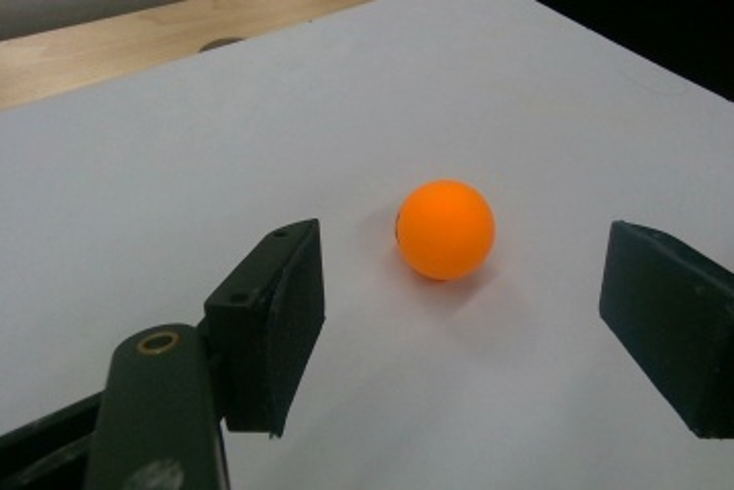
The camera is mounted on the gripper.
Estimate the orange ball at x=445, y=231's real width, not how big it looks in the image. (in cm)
3.8 cm or so.
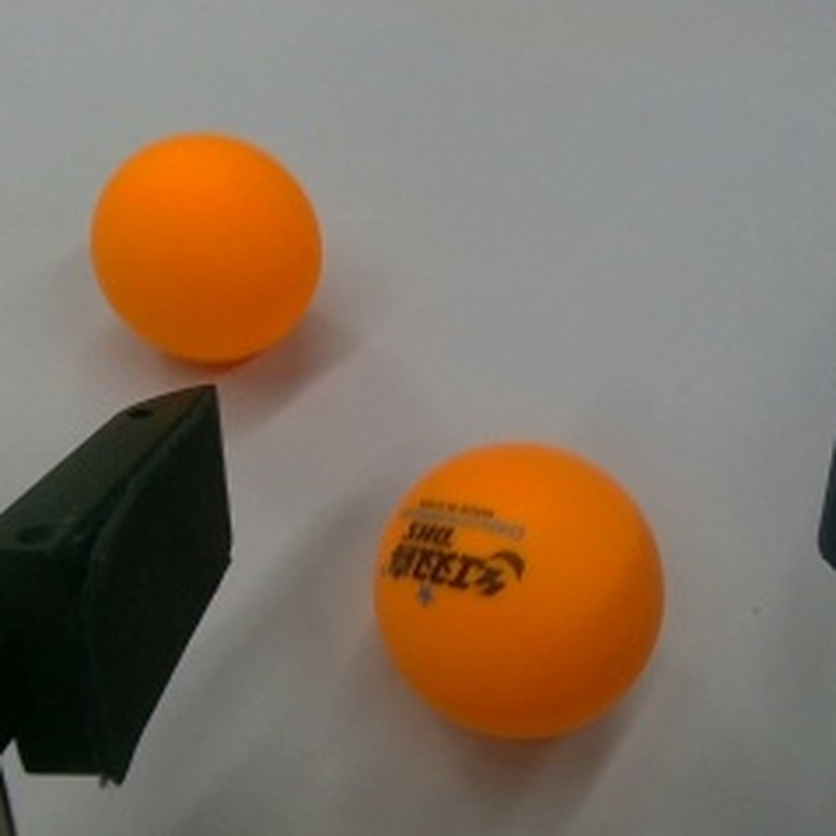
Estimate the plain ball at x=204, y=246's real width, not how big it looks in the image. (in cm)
3.9 cm or so.
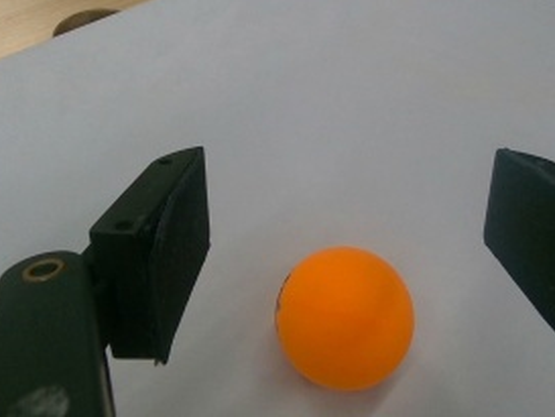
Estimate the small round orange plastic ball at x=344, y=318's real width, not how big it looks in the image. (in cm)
3.9 cm or so.
